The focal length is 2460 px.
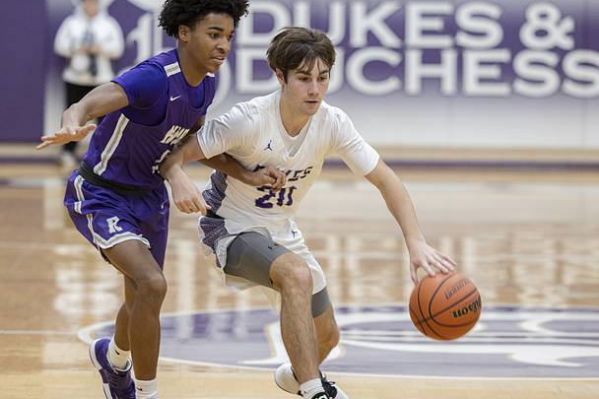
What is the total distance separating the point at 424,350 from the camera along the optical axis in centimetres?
1305

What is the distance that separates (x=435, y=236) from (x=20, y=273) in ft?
17.4

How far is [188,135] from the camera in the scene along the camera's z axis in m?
10.00

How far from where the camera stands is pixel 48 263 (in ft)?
60.0

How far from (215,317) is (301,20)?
1928cm

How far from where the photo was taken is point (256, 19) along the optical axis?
33477 millimetres

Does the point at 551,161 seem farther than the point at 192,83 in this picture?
Yes

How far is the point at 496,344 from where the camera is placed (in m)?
13.4

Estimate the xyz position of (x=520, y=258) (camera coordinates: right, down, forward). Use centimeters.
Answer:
(176, 47, 1953)

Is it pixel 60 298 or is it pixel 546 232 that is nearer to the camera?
pixel 60 298

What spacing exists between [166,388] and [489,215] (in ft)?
45.9

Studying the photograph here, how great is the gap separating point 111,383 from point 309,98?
5.05ft

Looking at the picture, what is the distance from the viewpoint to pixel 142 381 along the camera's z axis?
30.9ft

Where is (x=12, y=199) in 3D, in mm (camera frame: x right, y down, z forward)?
(-3085, 0, 26336)

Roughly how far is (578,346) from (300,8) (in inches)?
813

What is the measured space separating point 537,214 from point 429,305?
610 inches

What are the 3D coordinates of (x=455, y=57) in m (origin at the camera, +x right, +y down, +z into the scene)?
(2.14, -1.95, 33.72)

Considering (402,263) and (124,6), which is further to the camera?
(124,6)

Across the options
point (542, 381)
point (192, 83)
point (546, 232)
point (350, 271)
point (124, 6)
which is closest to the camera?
point (192, 83)

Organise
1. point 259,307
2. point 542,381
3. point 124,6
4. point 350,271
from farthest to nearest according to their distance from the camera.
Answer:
point 124,6, point 350,271, point 259,307, point 542,381

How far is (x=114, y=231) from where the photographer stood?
9.57 metres

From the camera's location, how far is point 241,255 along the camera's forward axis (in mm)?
9942

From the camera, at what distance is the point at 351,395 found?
1103cm
